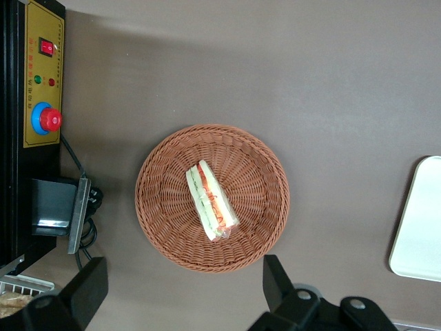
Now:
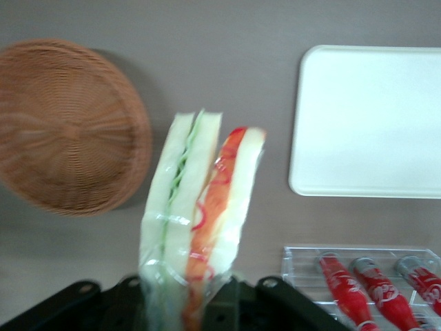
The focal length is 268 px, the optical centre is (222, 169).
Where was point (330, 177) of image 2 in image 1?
[425, 262]
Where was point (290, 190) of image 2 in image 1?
[387, 269]
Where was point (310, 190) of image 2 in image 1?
[406, 271]
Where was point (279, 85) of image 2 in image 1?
[394, 180]
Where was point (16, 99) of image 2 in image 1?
[170, 163]
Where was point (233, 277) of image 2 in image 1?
on the gripper
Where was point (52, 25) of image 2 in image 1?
[216, 108]
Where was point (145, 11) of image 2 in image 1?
[295, 108]
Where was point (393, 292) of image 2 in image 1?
out of view
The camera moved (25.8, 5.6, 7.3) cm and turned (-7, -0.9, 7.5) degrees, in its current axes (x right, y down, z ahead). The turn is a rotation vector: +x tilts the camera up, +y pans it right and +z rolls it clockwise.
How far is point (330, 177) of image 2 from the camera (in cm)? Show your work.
Same point in image 1: (425, 262)
Lens distortion: small
Corrected for the turn = (425, 262) rotated by (7, 0.9, -7.5) degrees = (434, 201)
Shift in x = 434 - 330 = 104 px
Pixels from centre = 434 - 222 = 212 px
Depth = (focal length · move right - pixels from centre · move ahead) / shift = (268 · 25.8 - 212 · 7.3) / 104 = (6914.4 - 1547.6) / 104 = 5366.8 / 104 = 51.6 cm
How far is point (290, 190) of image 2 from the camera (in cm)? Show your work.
Same point in image 1: (387, 269)
Lens distortion: small
Corrected for the turn = (387, 269) rotated by (7, 0.9, -7.5) degrees = (397, 212)
Shift in x = 397 - 290 = 107 px
Pixels from centre = 397 - 222 = 175 px
Depth = (focal length · move right - pixels from centre · move ahead) / shift = (268 · 25.8 - 175 · 7.3) / 107 = (6914.4 - 1277.5) / 107 = 5636.9 / 107 = 52.7 cm
